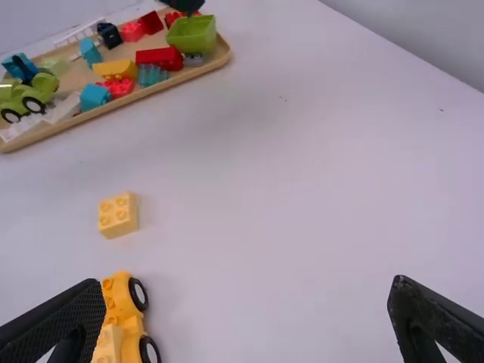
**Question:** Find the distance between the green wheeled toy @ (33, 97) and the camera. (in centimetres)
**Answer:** 41.2 centimetres

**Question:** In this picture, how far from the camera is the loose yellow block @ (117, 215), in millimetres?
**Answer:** 279 millimetres

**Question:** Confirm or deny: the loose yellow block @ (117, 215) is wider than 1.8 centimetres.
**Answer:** yes

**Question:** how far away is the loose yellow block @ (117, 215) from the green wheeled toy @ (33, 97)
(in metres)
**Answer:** 0.268 metres

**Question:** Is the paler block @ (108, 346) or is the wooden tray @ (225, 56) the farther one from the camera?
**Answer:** the wooden tray

